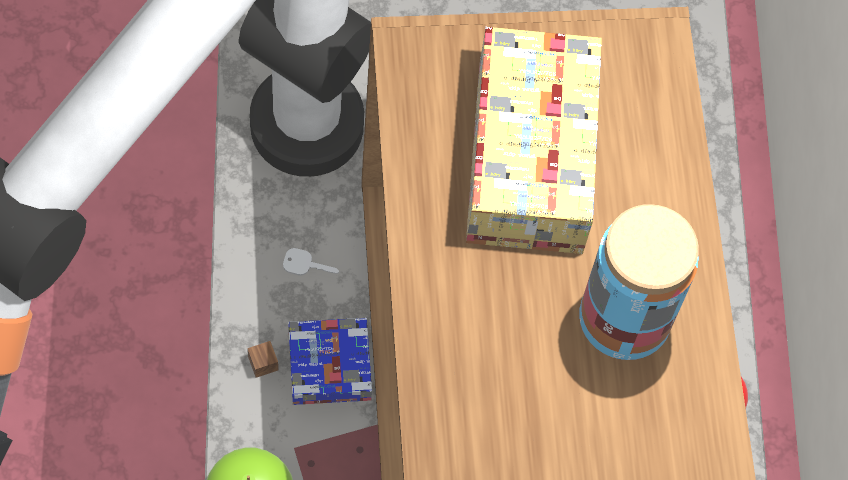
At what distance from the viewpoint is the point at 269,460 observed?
1.838m

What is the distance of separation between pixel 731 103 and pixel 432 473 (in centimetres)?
69.1

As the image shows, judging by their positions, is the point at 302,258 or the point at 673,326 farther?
the point at 302,258

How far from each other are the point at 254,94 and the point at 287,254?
17.0 centimetres

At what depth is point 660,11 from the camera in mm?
1756

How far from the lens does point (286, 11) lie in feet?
5.951

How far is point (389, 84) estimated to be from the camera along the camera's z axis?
1.712 meters

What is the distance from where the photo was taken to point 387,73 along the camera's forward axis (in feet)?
5.631

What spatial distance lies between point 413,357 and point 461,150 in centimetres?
19.1

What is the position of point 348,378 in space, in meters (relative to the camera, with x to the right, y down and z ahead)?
(-0.072, 0.132, 1.917)

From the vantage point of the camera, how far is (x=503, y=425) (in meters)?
1.591

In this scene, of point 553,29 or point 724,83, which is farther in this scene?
point 724,83

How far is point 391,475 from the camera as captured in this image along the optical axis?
1897mm

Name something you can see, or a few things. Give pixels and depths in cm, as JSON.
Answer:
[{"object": "jar", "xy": [639, 281], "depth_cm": 148.8}, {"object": "cube", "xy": [263, 359], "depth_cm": 192.5}]

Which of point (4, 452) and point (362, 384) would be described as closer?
point (4, 452)

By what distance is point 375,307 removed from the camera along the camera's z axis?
6.453 ft

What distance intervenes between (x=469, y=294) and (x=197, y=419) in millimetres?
1003

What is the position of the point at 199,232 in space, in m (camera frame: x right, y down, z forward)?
(-0.298, -0.010, 2.674)
